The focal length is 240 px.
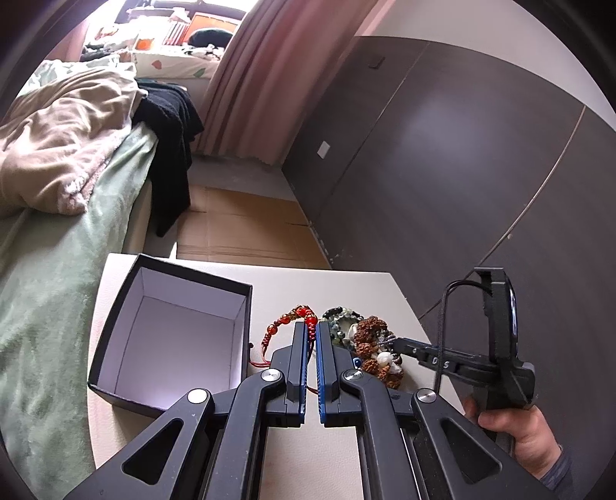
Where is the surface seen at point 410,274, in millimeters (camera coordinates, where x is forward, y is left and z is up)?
(761, -345, -22)

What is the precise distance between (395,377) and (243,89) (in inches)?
58.26

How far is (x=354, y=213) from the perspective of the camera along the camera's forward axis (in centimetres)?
101.1

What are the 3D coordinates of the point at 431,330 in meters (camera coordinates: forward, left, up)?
(0.673, -0.390, -0.201)

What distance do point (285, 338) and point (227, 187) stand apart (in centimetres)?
117.2

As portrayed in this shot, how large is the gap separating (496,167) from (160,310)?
825mm

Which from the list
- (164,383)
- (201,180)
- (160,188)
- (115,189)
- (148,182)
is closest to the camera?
(164,383)

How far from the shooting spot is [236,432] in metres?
0.047

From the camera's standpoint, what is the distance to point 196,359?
179mm

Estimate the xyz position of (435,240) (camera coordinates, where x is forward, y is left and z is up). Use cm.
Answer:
(68.4, -40.3, 8.9)

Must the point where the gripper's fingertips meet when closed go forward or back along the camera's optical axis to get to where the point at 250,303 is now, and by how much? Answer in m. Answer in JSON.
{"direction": "forward", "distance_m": 0.051}

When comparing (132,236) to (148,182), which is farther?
(148,182)

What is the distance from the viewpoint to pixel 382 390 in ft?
0.211

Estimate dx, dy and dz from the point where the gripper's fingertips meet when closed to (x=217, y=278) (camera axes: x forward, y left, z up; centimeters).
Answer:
(5.6, 7.6, 2.6)

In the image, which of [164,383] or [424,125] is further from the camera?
[424,125]

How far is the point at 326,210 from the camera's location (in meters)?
1.177

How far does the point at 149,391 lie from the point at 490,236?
0.769 metres

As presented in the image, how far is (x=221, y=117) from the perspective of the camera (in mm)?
1121

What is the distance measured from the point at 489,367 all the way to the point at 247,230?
1022 millimetres

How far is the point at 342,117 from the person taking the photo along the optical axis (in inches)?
42.85

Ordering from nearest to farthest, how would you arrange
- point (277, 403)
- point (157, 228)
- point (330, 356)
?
point (277, 403) → point (330, 356) → point (157, 228)

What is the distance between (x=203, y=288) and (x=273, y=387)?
0.146m

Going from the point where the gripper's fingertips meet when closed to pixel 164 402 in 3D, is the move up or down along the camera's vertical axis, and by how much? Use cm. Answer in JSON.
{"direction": "down", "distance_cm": 7.2}

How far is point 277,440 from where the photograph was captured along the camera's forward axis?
0.530 feet

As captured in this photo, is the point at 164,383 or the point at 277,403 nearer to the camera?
the point at 277,403

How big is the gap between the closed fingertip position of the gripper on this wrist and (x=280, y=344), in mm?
117

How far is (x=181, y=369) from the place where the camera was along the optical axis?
16.5cm
